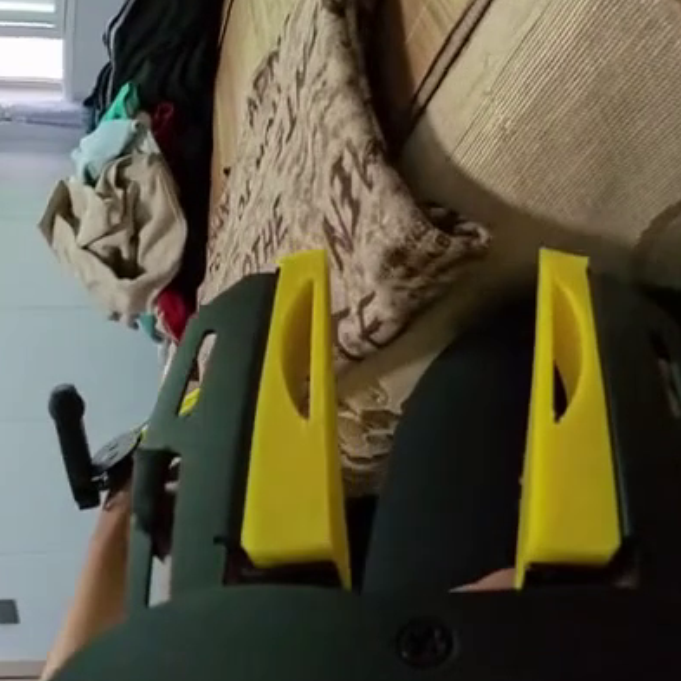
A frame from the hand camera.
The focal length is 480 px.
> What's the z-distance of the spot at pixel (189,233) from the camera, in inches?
34.9 in.
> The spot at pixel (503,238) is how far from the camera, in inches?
7.3 in.
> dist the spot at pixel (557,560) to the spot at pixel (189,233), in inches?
36.0 in.
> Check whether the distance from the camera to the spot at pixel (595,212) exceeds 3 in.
Yes.
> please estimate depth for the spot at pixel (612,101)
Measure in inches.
5.1 in.
